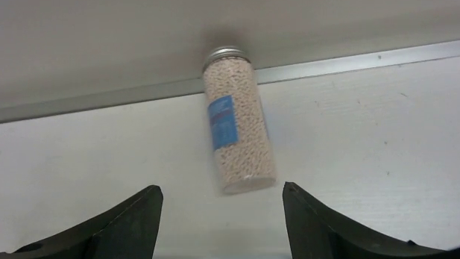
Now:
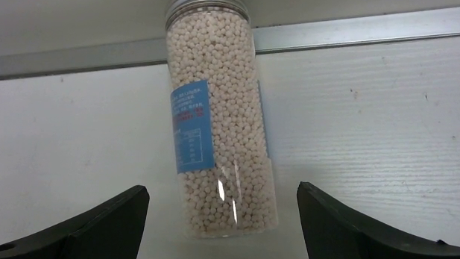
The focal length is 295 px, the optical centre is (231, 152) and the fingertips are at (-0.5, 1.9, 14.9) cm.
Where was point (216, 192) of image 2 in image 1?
[239, 156]
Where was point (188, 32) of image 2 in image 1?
[218, 71]
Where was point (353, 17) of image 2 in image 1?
[314, 61]
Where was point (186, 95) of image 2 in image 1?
[219, 104]
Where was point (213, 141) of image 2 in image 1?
[236, 128]
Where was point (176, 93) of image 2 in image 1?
[213, 104]
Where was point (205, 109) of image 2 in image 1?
[230, 111]
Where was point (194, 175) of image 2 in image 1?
[226, 148]
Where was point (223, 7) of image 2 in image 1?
[236, 57]
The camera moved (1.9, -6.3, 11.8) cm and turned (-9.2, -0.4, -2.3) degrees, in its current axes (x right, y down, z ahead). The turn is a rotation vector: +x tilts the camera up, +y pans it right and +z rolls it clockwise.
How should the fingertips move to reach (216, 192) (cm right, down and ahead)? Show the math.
In image 1: (239, 156)
Lens distortion: small
With the camera's turn undone = (239, 156) rotated by (9.2, 0.4, 2.3) degrees = (242, 109)
Parallax in y = 109 - 192 = -83 px
Pixels from centre = 109 - 152 = -43 px
Depth = (focal length × move down - pixels from centre × move ahead) / parallax = (295 × (-6.3) - (-43) × 11.8) / (-83) = (-1858.5 - (-507.4)) / (-83) = -1351.1 / (-83) = 16.3 cm
Right of the camera = (x - centre x) × depth / focal length = (216 - 231) × 16.3 / 295 = -0.8 cm
Down from the camera = (y - centre y) × depth / focal length = (192 - 152) × 16.3 / 295 = 2.2 cm
Offset = (right, down, depth) - fingertips = (-0.8, 2.2, 16.3) - (-0.5, 1.9, 14.9) = (-0.3, 0.3, 1.4) cm
Between the fingers? maybe
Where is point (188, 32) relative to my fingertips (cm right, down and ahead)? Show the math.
In image 1: (218, 71)
Lens distortion: small
With the camera's turn undone = (218, 71) rotated by (9.2, 0.4, 2.3) degrees = (224, 17)
Parallax in x = 224 - 188 = 36 px
Pixels from centre = 224 - 231 = -7 px
Depth = (focal length × move right - pixels from centre × move ahead) / parallax = (295 × 1.9 - (-7) × 11.8) / 36 = (560.5 - (-82.6)) / 36 = 643.1 / 36 = 17.9 cm
Right of the camera = (x - centre x) × depth / focal length = (188 - 231) × 17.9 / 295 = -2.6 cm
Down from the camera = (y - centre y) × depth / focal length = (32 - 152) × 17.9 / 295 = -7.3 cm
Offset = (right, down, depth) - fingertips = (-2.6, -7.3, 17.9) - (-0.5, 1.9, 14.9) = (-2.1, -9.2, 3.0) cm
Between the fingers? no
